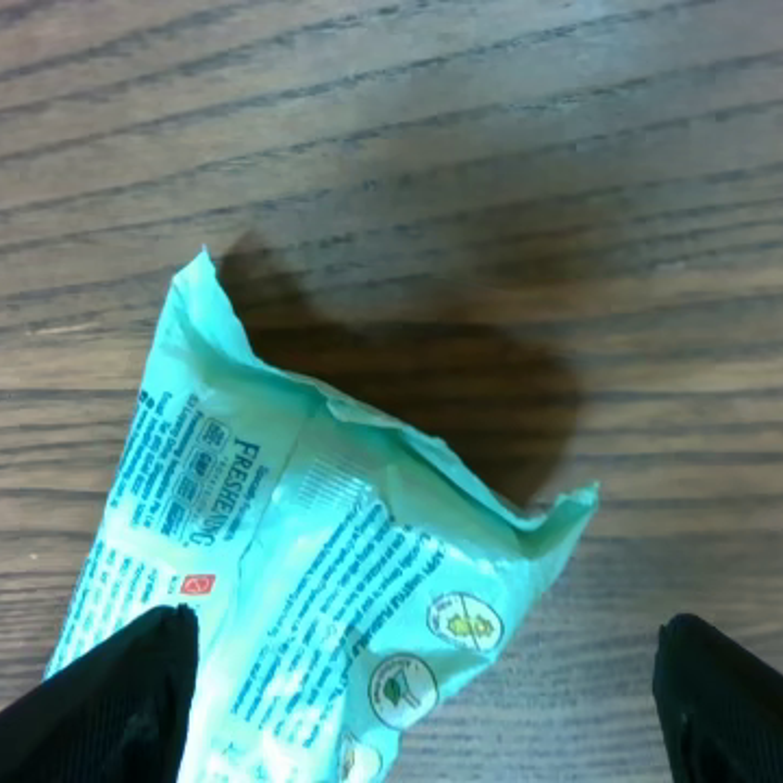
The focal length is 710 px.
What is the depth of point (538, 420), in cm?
13.4
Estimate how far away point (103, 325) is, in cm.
13.5
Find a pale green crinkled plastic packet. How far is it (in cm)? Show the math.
Pixel: (303, 520)
Opposite edges: (119, 472), (467, 682)
Span in pixels = √((467 − 119)² + (682 − 472)²) = 406 px
Actual span ≈ 6.4 cm
Depth = focal length × actual span ÷ span in pixels = 710 × 6.4 ÷ 406 = 11.2 cm
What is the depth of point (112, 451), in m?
0.142
